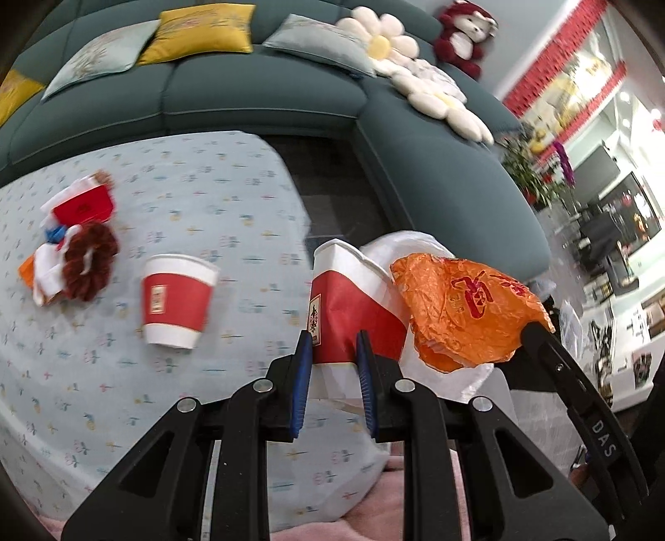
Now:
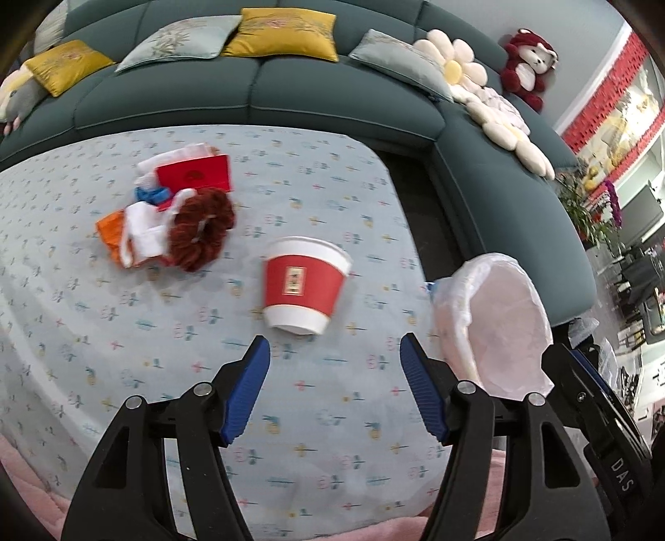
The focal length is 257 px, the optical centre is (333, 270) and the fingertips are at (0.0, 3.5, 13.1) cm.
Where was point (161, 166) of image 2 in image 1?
[56, 206]
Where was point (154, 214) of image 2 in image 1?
[55, 253]
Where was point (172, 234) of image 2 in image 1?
[64, 272]
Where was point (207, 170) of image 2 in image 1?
[92, 202]
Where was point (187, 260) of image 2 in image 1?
[80, 292]
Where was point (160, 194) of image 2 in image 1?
[59, 233]
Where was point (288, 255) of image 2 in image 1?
[153, 275]
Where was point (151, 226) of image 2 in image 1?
[52, 265]
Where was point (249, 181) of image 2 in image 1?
[136, 200]
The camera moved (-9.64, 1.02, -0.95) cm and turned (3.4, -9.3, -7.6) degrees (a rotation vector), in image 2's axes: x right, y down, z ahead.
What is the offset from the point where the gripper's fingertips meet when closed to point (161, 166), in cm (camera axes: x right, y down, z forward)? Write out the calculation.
Same point in image 1: (56, 206)
Lens distortion: too large to triangulate
Estimated depth ≈ 22.1 cm
Right of the camera ≈ -19.2 cm
Down from the camera ≈ -11.6 cm
From the fingertips = (right, down, depth) − fingertips = (-19.2, -11.6, 22.1) − (0.0, 3.5, 13.1) = (-19.2, -15.1, 9.0) cm
Is that point where the fingertips would close? no
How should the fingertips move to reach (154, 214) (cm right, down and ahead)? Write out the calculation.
Same point in image 1: (55, 253)
Lens distortion: too large to triangulate
Estimated depth ≈ 21.6 cm
Right of the camera ≈ -18.7 cm
Down from the camera ≈ -5.8 cm
From the fingertips = (right, down, depth) − fingertips = (-18.7, -5.8, 21.6) − (0.0, 3.5, 13.1) = (-18.7, -9.3, 8.5) cm
Is that point where the fingertips would close? no
